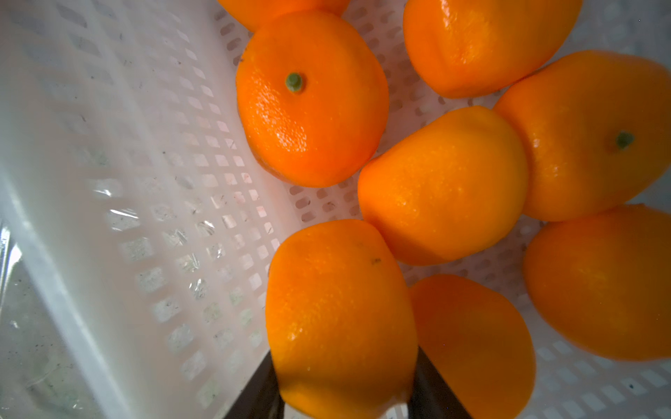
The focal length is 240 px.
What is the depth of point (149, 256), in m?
0.07
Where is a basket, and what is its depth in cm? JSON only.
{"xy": [145, 210], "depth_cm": 7.8}
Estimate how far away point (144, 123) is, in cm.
8.5
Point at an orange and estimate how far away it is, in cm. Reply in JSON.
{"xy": [313, 90], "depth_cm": 9.4}
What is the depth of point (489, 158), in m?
0.09
